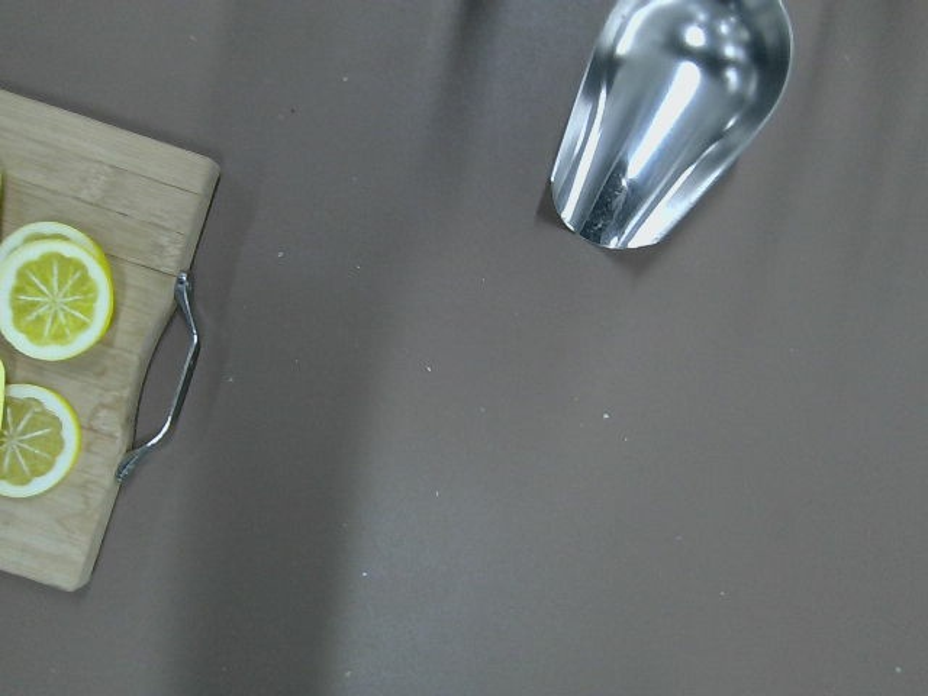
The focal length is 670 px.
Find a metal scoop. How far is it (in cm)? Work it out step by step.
Location: (685, 80)
Edges: (581, 83), (747, 143)
Apparent size = sqrt((747 - 581)**2 + (143 - 83)**2) = 177 px
Physical size ~ 9.4 cm
Depth = focal length * physical size / apparent size = 670 * 9.4 / 177 = 35.6 cm
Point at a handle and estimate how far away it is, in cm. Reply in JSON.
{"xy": [184, 283], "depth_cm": 35.7}
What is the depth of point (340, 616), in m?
0.375
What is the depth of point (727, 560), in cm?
38.4
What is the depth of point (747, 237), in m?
0.382
